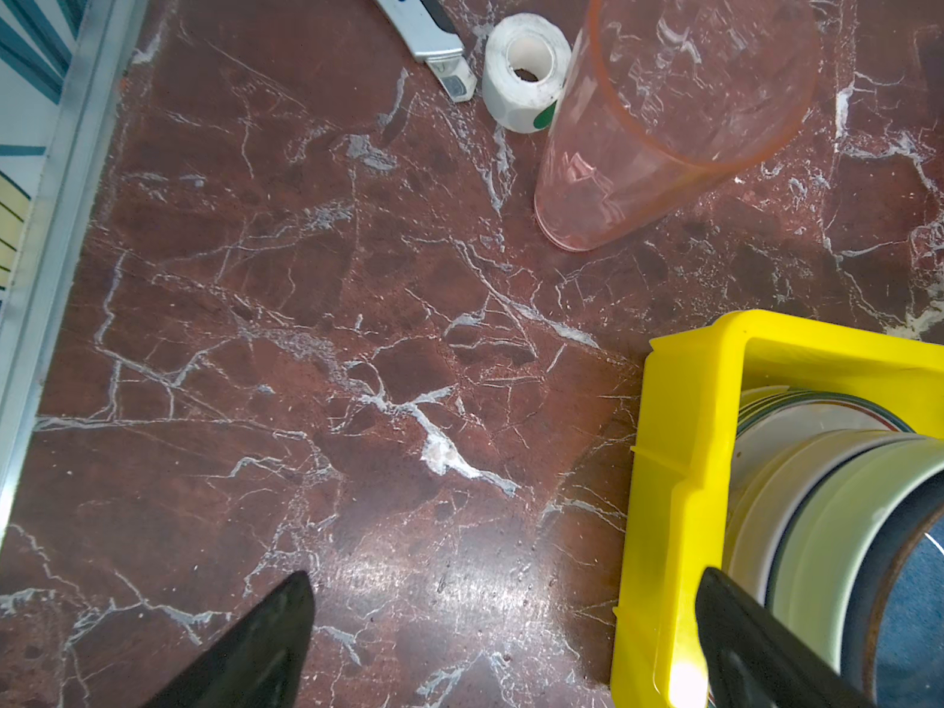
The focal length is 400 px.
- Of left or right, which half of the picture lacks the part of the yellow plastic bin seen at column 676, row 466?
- Left
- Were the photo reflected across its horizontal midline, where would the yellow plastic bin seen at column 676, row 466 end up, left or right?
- Right
